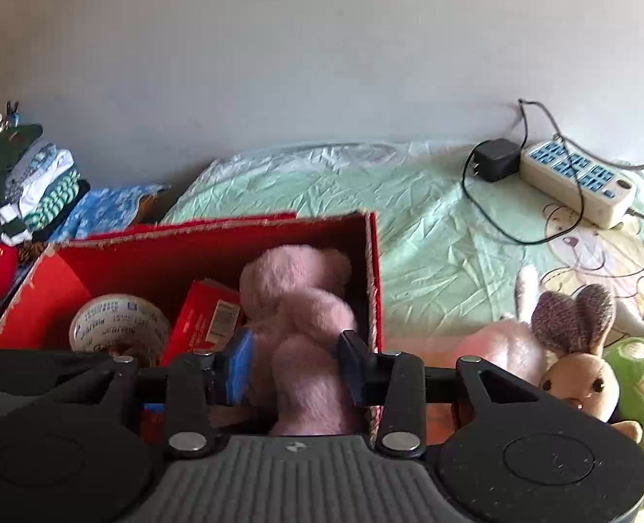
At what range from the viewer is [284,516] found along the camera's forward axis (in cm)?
4.2

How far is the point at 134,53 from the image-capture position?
0.52m

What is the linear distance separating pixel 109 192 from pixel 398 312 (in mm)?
632

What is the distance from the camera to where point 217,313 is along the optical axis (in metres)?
0.25

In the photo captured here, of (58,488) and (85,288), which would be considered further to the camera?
(85,288)

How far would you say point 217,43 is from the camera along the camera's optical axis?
1.609ft

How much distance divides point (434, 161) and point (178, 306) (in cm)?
39.3

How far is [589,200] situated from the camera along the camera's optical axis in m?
0.35

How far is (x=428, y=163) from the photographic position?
495mm

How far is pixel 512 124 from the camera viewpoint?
47.6 centimetres

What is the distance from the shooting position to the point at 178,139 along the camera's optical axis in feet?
2.09

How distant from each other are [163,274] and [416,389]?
25.9cm

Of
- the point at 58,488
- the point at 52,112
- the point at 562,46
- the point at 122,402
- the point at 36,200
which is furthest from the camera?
the point at 52,112

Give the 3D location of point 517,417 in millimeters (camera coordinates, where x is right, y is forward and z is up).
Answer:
(39, 60, -31)

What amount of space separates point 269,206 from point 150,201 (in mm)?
274

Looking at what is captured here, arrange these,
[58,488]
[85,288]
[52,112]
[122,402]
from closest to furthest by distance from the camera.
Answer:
1. [58,488]
2. [122,402]
3. [85,288]
4. [52,112]

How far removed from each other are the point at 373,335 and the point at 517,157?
1.339ft

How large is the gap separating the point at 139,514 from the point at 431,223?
16.23 inches

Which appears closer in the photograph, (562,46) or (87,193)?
(562,46)

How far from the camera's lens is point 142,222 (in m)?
0.59

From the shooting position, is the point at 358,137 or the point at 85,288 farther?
the point at 358,137

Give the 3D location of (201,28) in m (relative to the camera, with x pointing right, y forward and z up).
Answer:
(-0.188, 0.473, 0.374)

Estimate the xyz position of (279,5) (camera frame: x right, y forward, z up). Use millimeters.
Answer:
(-57, 432, 373)
